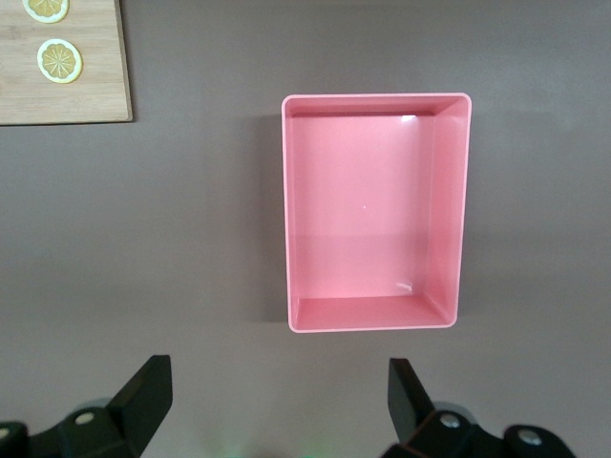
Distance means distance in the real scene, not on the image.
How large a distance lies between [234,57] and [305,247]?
1.005 feet

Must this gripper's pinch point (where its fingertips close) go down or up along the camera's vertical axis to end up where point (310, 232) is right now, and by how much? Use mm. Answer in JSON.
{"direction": "up", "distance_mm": 57}

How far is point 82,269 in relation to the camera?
59.8cm

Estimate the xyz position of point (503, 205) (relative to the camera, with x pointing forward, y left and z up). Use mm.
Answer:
(594, -316, 40)

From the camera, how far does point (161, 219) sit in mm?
585

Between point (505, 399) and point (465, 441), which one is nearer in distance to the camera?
point (465, 441)

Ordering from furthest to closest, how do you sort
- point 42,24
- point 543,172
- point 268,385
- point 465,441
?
1. point 268,385
2. point 543,172
3. point 42,24
4. point 465,441

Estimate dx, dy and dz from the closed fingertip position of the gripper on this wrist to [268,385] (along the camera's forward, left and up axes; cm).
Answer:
(48.6, 5.8, -21.5)

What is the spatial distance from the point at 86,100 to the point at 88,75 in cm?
3.5

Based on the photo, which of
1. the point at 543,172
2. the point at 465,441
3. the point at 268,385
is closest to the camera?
the point at 465,441

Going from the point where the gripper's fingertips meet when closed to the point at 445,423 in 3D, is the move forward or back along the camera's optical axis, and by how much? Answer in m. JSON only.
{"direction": "back", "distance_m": 0.062}

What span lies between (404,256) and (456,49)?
0.325 meters

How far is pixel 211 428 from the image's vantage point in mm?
664

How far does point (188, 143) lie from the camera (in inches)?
22.16

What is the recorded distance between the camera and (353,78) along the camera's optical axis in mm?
550

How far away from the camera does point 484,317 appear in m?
0.633

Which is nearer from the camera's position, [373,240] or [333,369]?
[373,240]

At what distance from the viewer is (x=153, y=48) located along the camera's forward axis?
533 mm

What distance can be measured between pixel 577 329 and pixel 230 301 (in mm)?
605

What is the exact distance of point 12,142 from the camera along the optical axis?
0.554m

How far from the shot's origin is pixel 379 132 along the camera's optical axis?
56.8 centimetres

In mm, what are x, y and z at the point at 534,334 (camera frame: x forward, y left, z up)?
(641, -396, -182)

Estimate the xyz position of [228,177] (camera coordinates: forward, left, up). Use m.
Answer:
(0.575, 0.123, 0.082)

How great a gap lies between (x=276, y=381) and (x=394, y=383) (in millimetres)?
557

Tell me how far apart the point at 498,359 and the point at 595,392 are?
0.653 ft

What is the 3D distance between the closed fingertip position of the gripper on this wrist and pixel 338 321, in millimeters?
389

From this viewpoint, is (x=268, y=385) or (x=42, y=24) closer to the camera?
(x=42, y=24)
